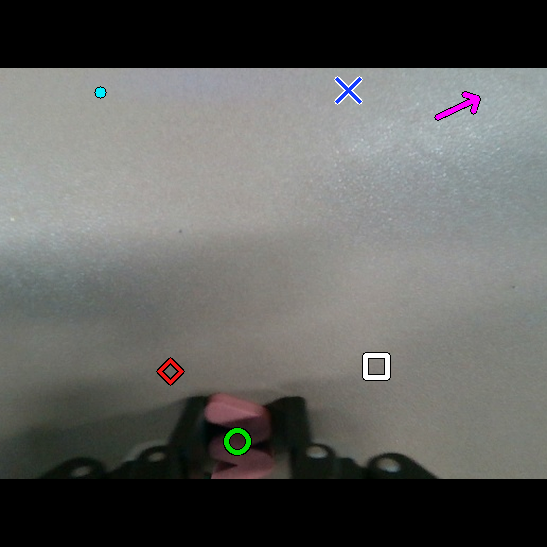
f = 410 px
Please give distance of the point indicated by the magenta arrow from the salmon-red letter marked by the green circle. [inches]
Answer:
5.8
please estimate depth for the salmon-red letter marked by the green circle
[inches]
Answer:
5.9
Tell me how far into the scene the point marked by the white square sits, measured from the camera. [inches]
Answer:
6.0
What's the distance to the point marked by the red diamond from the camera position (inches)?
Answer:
6.1
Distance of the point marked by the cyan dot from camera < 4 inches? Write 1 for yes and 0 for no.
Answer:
0
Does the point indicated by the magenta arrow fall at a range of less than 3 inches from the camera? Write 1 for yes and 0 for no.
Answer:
0
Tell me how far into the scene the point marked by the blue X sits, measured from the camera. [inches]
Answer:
5.5
